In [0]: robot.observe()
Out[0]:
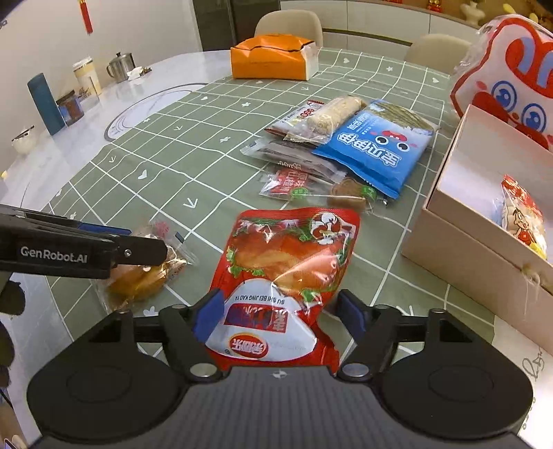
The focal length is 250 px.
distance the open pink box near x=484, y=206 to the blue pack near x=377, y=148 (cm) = 12.8
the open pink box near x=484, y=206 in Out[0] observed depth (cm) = 19.8
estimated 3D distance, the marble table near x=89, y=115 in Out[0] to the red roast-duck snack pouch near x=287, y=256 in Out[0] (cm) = 74.4
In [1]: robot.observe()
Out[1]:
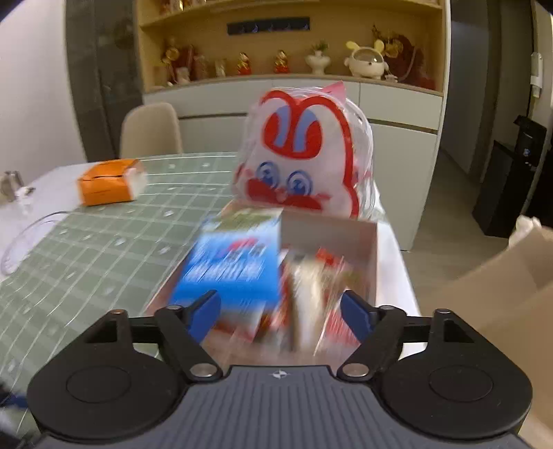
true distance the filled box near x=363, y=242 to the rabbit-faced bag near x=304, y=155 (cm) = 13.1
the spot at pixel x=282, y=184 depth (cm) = 34.4
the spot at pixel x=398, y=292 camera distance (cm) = 27.7
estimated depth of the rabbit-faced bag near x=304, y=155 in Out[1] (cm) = 31.4
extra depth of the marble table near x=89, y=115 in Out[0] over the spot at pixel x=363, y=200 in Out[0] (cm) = 32.3
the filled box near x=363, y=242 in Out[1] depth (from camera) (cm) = 31.3
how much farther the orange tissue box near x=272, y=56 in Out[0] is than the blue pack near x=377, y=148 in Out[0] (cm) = 16.3
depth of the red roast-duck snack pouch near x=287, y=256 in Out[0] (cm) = 14.0
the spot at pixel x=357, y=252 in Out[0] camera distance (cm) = 18.2
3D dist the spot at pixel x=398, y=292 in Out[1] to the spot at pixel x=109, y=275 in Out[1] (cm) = 39.7
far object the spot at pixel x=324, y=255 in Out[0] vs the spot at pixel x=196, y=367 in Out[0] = spot at pixel x=324, y=255 in Out[0]
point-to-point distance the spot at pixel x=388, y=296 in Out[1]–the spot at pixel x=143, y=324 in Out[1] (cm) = 26.7
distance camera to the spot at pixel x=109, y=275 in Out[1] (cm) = 32.1
